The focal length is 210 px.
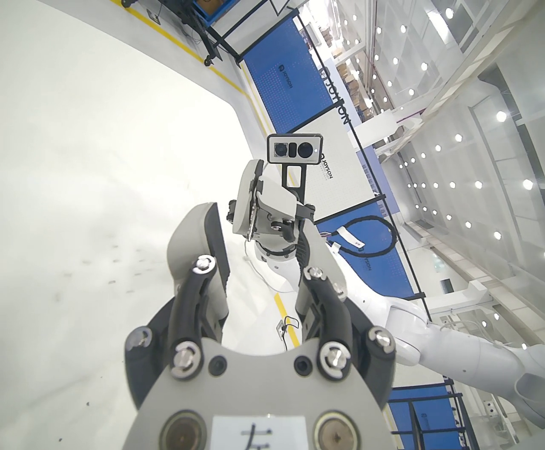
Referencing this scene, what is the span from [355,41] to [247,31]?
4.51 m

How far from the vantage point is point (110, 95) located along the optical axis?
0.29 m

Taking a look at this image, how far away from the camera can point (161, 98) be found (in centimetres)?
38.2

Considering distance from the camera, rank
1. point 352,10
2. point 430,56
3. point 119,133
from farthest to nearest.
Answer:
point 352,10
point 430,56
point 119,133

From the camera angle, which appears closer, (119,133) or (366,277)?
(119,133)

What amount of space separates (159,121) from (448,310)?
20.312 feet

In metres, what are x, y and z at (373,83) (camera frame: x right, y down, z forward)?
(3.186, -4.162, 5.739)

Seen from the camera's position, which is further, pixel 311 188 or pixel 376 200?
pixel 311 188

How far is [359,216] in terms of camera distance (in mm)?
2852

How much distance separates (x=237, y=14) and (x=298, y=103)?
1.31 metres

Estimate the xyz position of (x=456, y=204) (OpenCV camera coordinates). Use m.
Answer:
(4.943, -0.525, 4.979)

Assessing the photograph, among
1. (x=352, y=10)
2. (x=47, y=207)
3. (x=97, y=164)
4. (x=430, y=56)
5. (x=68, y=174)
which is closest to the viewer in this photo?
(x=47, y=207)

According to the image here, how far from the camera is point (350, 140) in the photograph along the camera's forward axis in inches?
106.81

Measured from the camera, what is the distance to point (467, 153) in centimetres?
398.7

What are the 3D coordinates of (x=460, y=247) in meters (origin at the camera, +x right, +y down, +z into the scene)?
(5.347, 0.606, 5.263)

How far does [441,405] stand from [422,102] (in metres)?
5.74

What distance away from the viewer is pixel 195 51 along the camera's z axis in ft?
6.66

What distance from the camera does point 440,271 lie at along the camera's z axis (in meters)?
4.90

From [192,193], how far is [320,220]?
2.91 metres

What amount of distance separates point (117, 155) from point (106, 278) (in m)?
0.17

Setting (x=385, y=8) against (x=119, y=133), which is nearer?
(x=119, y=133)

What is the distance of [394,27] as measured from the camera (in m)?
4.14

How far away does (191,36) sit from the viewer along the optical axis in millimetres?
2059
